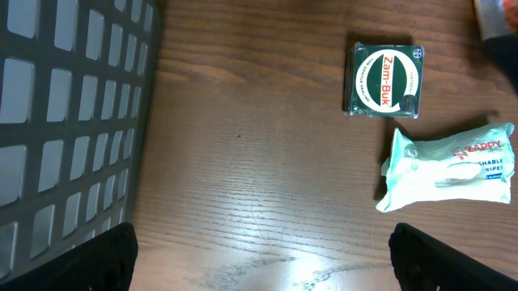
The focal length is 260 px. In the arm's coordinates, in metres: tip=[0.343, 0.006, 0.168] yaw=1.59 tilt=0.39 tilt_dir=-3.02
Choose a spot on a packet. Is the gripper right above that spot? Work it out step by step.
Packet: pixel (457, 166)
Going straight down, the gripper lands at: (267, 166)
Gap right in the image ≈ 0.165 m
Gap up in the image ≈ 0.008 m
Image right, in the arm's axes = (cos(yaw), sin(yaw)) = (cos(1.59), sin(1.59)) = (-0.019, 1.000)
Image up, in the arm's axes = (-sin(yaw), cos(yaw)) = (-1.000, -0.019)
Move = gap right * image right + gap up * image up = 0.165 * (-0.019, 1.000) + 0.008 * (-1.000, -0.019) = (-0.011, 0.165) m
New position = tip + move = (0.343, 0.006) + (-0.011, 0.165) = (0.332, 0.171) m
Distance to move = sqrt((-0.011)^2 + 0.165^2) = 0.165 m
Lined up (within 0.02 m)? 0.165 >= 0.02, so no
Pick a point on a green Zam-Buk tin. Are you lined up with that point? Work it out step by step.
Green Zam-Buk tin: pixel (384, 72)
Going straight down, the gripper lands at: (267, 166)
Gap right in the image ≈ 0.103 m
Gap up in the image ≈ 0.091 m
Image right, in the arm's axes = (cos(yaw), sin(yaw)) = (cos(1.59), sin(1.59)) = (-0.019, 1.000)
Image up, in the arm's axes = (-sin(yaw), cos(yaw)) = (-1.000, -0.019)
Move = gap right * image right + gap up * image up = 0.103 * (-0.019, 1.000) + 0.091 * (-1.000, -0.019) = (-0.093, 0.101) m
New position = tip + move = (0.343, 0.006) + (-0.093, 0.101) = (0.250, 0.107) m
Distance to move = sqrt((-0.093)^2 + 0.101^2) = 0.137 m
Lined up (within 0.02 m)? 0.137 >= 0.02, so no
